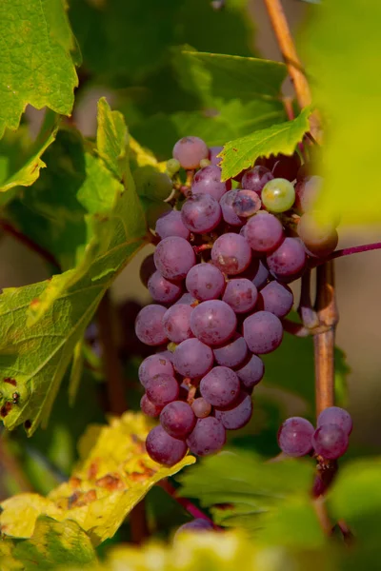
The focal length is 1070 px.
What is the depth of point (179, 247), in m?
0.348
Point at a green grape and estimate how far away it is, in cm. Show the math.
Pixel: (278, 195)
Endpoints: (266, 207), (290, 183)
Size in pixels = √((290 - 266)² + (207 - 183)²) = 34 px
Physical size ≈ 1.1 cm
Distance from the camera = focal length × physical size / size in pixels = 1070 × 1.1 / 34 = 34.6 cm
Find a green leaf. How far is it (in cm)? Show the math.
Pixel: (236, 76)
Endpoints: (189, 67), (281, 85)
Size in pixels = √((281 - 189)² + (85 - 67)²) = 94 px
Physical size ≈ 3.7 cm
Distance from the camera = focal length × physical size / size in pixels = 1070 × 3.7 / 94 = 42.1 cm
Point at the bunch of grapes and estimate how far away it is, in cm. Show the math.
Pixel: (221, 294)
Endpoints: (172, 462), (261, 160)
Size in pixels = √((261 - 172)² + (462 - 160)²) = 315 px
Physical size ≈ 10.3 cm
Distance from the camera = focal length × physical size / size in pixels = 1070 × 10.3 / 315 = 35.0 cm
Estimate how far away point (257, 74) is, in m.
0.410
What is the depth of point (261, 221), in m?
0.338
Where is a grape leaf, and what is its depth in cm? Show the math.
Pixel: (263, 145)
Endpoints: (222, 166), (308, 122)
Size in pixels = √((308 - 222)² + (166 - 122)²) = 97 px
Physical size ≈ 3.0 cm
Distance from the camera = focal length × physical size / size in pixels = 1070 × 3.0 / 97 = 33.1 cm
